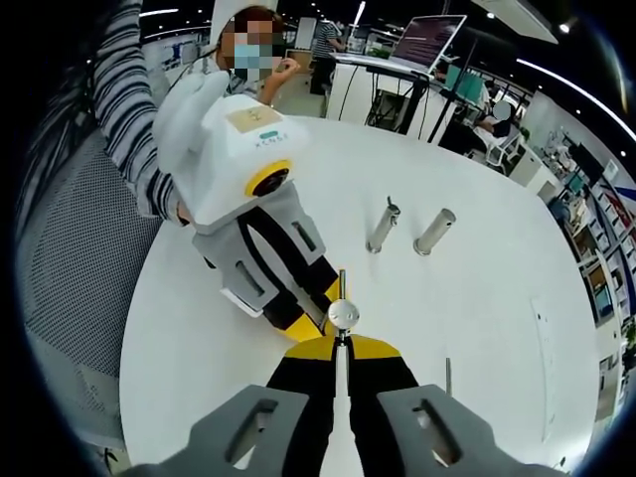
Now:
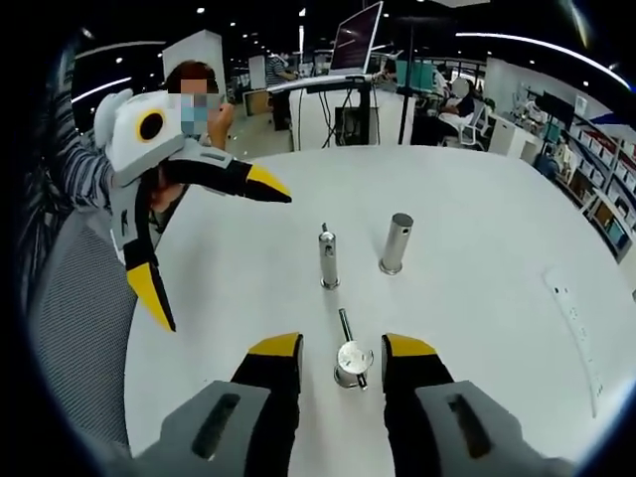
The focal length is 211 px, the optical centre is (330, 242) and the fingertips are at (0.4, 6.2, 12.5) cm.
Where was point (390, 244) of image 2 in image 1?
[431, 230]
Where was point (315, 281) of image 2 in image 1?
[360, 241]
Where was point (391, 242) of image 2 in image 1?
[432, 229]
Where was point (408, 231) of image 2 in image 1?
[450, 225]
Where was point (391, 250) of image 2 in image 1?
[429, 235]
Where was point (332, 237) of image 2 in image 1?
[397, 209]
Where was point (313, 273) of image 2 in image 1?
[358, 233]
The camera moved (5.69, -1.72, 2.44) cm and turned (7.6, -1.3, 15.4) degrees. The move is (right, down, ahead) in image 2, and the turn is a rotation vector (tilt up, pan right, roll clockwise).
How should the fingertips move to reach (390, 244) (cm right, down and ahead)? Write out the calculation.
Same point in image 1: (431, 230)
Lens distortion: too large to triangulate
Depth ≈ 19.2 cm
Right of the camera = (x - centre x) · depth / focal length = (390 - 330) · 19.2 / 211 = 5.5 cm
Down from the camera = (y - centre y) · depth / focal length = (244 - 242) · 19.2 / 211 = 0.2 cm
Offset = (right, down, depth) - fingertips = (5.5, 0.2, 19.2) - (0.4, 6.2, 12.5) = (5.1, -6.0, 6.7) cm
Between the fingers? no
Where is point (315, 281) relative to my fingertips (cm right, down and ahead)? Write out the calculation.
Same point in image 1: (360, 241)
Lens distortion: small
With the camera's turn undone = (360, 241) rotated by (-7.6, 1.3, -15.4) degrees = (367, 260)
Parallax in x = 367 - 315 = 52 px
Pixels from centre = 367 - 330 = 37 px
Depth = (focal length · move right - pixels from centre · move ahead) / parallax = (211 · 5.69 - 37 · 2.44) / 52 = (1200.59 - 90.28) / 52 = 1110.31 / 52 = 21.4 cm
Right of the camera = (x - centre x) · depth / focal length = (315 - 330) · 21.4 / 211 = -1.5 cm
Down from the camera = (y - centre y) · depth / focal length = (281 - 242) · 21.4 / 211 = 4.0 cm
Offset = (right, down, depth) - fingertips = (-1.5, 4.0, 21.4) - (0.4, 6.2, 12.5) = (-1.9, -2.2, 8.9) cm
Between the fingers? no
